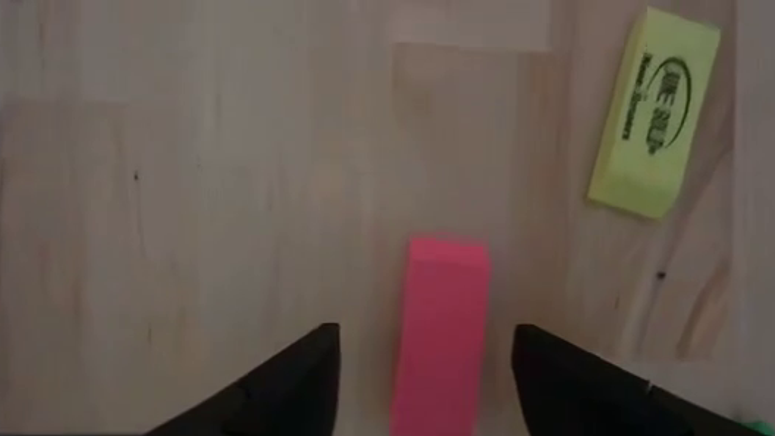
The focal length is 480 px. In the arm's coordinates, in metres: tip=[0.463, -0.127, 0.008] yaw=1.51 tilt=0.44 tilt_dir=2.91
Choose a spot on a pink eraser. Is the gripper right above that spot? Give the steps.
Pink eraser: pixel (442, 341)
Spot straight below the gripper: (435, 350)
Offset right in the picture ≈ 0.002 m
Offset up in the picture ≈ 0.002 m
Picture right, in the arm's axes = (cos(yaw), sin(yaw)) = (cos(1.51), sin(1.51)) = (0.061, 0.998)
Picture up, in the arm's axes = (-sin(yaw), cos(yaw)) = (-0.998, 0.061)
Move = offset right × picture right + offset up × picture up = 0.002 × (0.061, 0.998) + 0.002 × (-0.998, 0.061) = (-0.002, 0.002) m
Goal = tip + move = (0.463, -0.127) + (-0.002, 0.002) = (0.461, -0.125) m
Distance to move = √((-0.002)² + 0.002²) = 0.003 m
Lined up (within 0.02 m)? 0.003 < 0.02, so yes
